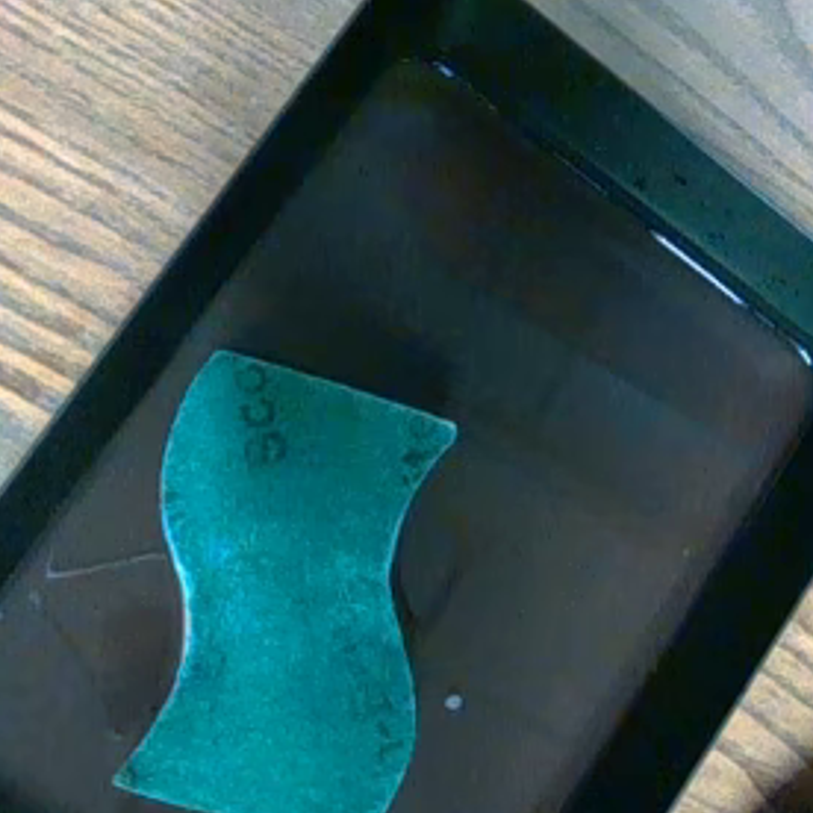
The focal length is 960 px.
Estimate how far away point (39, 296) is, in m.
0.27
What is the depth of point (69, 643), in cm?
26.4
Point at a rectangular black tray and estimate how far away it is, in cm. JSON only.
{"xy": [475, 245], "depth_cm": 28.7}
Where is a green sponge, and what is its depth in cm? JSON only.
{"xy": [298, 455], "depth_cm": 24.5}
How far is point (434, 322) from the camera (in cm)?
28.4
